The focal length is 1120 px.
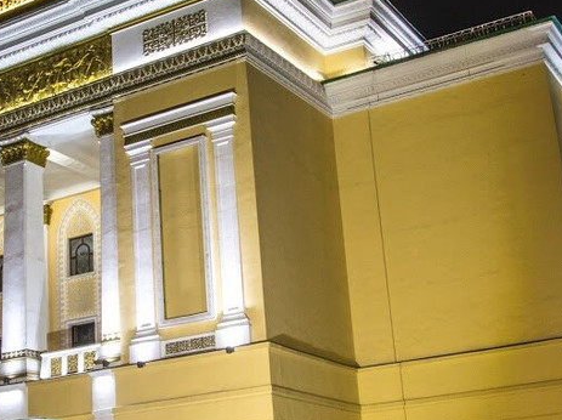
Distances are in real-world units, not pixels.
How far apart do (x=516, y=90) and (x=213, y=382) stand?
902 centimetres

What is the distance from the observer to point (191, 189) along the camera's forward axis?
23392 millimetres

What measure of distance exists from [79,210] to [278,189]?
9.65 metres

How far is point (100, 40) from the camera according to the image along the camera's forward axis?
25.6 meters

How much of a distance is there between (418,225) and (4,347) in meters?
9.67

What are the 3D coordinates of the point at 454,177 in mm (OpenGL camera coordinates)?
(3718, 700, -24632)

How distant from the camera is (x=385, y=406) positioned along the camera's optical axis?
79.5 ft

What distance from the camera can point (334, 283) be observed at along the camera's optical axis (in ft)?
81.5

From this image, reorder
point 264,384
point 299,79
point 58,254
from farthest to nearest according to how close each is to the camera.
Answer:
point 58,254 > point 299,79 > point 264,384

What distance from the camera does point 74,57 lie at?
25.9 metres

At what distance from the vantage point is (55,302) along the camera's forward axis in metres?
30.9

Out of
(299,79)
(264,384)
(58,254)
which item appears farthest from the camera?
(58,254)

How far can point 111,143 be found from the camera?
24.7 meters

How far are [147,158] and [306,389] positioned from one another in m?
5.92

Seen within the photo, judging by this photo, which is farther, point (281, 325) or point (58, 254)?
point (58, 254)

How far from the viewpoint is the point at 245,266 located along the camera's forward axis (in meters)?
22.2

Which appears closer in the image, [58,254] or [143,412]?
[143,412]

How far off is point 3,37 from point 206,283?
8832 millimetres

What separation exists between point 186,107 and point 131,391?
6.02 meters

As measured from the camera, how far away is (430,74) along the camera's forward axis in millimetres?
25231

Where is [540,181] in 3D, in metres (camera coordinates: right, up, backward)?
(5.32, 0.60, -23.69)

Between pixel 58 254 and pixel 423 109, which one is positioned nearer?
pixel 423 109

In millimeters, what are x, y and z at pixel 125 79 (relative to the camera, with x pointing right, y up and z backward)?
(-3447, 2901, -24648)
